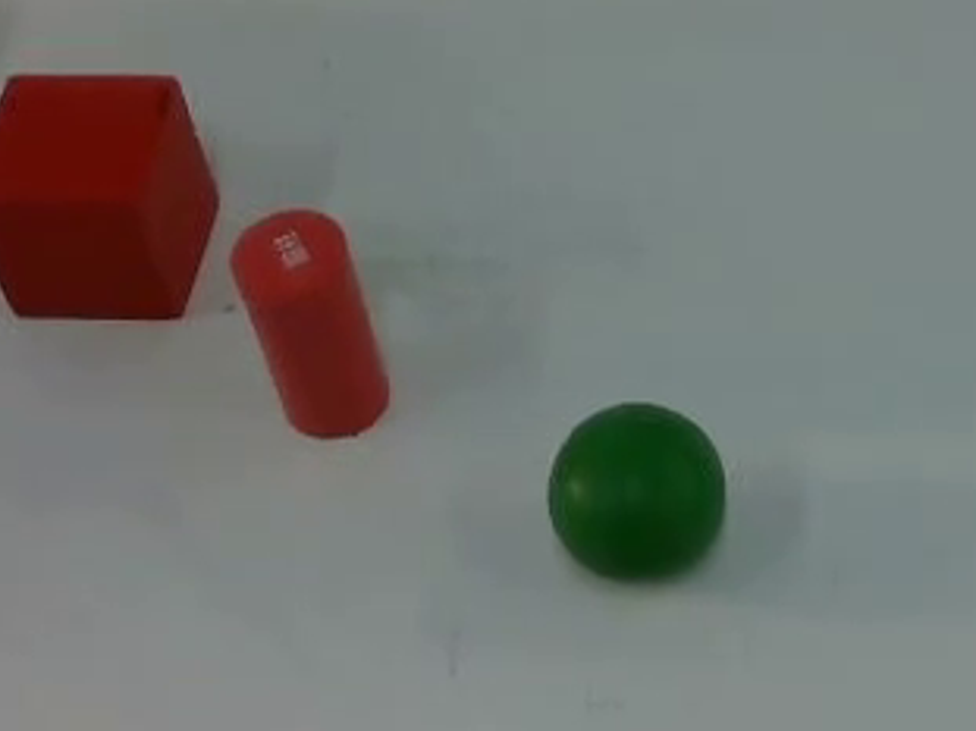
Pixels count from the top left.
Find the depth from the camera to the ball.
0.453 m
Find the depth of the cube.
0.505 m
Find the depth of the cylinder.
0.478 m
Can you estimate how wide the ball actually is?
0.043 m
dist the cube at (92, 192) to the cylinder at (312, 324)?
0.077 m
